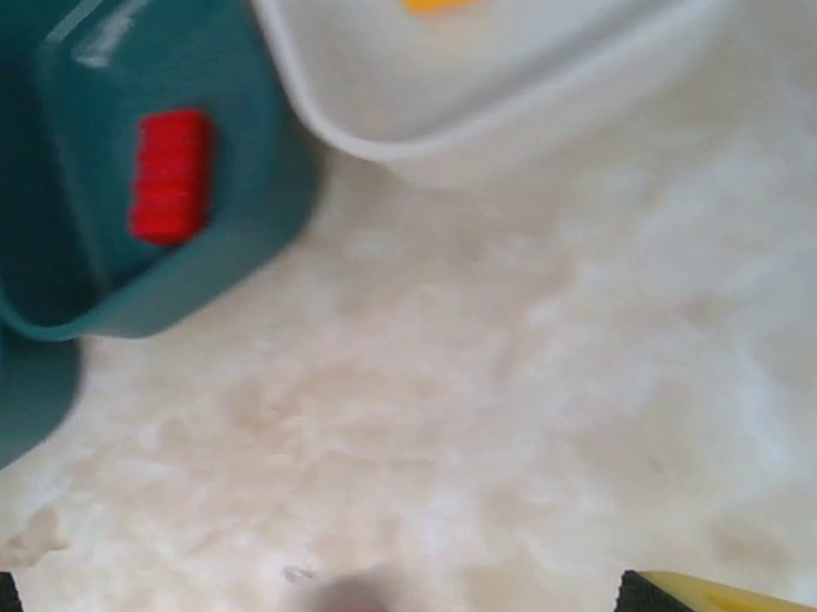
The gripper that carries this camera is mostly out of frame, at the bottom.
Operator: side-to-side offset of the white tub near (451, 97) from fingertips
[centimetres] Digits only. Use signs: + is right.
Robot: +6
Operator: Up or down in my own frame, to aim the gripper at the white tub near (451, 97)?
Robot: up
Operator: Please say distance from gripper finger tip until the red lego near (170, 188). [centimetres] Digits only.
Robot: 27
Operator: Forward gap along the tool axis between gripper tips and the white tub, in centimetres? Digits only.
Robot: 23
